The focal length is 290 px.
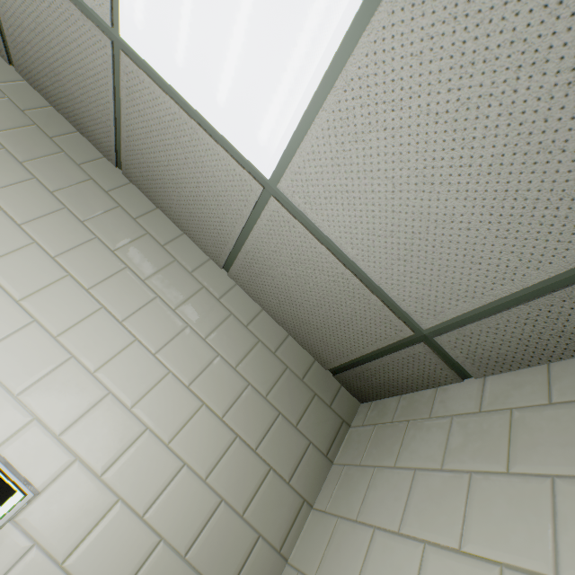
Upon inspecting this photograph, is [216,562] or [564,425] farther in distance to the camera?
[216,562]

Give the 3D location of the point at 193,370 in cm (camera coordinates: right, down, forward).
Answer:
(-52, 46, 160)

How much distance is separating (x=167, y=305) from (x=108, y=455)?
769 mm

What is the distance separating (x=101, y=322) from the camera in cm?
150

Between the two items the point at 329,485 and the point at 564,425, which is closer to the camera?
the point at 564,425

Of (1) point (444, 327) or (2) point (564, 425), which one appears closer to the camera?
(2) point (564, 425)

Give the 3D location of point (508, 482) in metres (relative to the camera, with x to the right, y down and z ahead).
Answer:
(0.69, 0.61, 0.90)

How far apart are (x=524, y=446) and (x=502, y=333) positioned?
0.40 m

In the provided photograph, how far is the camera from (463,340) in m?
1.25

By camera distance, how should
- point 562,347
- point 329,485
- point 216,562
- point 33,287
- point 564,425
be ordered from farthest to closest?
point 329,485
point 33,287
point 216,562
point 562,347
point 564,425

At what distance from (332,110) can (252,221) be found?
0.70 metres

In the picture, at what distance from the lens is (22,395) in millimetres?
1243

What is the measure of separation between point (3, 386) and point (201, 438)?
88 cm

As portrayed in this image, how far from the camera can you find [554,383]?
1.02 meters

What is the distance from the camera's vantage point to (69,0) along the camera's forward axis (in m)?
1.37

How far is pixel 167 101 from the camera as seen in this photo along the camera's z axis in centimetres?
139

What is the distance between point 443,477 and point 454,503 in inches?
4.2

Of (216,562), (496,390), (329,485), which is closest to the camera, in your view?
(496,390)

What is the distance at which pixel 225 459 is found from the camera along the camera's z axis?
4.82 ft

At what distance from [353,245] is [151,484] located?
1.41 meters

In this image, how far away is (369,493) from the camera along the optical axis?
1.31 meters

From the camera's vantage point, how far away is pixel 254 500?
144cm

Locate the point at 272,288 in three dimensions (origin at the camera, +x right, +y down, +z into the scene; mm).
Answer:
(-92, 8, 1780)
